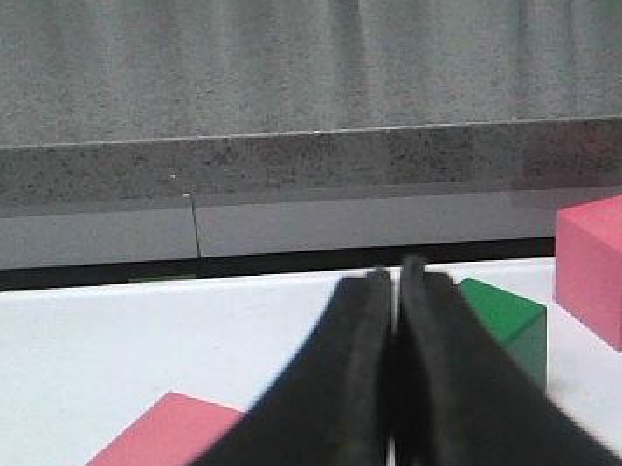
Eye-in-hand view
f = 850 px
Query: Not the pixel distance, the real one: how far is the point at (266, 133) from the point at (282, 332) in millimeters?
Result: 120mm
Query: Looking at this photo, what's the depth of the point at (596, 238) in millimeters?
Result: 455mm
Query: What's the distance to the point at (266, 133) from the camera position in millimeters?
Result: 529mm
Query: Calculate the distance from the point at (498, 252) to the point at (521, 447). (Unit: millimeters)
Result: 504mm
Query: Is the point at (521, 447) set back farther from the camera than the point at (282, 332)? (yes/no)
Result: no
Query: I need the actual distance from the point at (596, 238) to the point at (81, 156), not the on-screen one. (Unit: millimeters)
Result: 310mm
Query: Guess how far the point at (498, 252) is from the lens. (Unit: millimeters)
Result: 567mm
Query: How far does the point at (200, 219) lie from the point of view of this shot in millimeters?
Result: 566mm
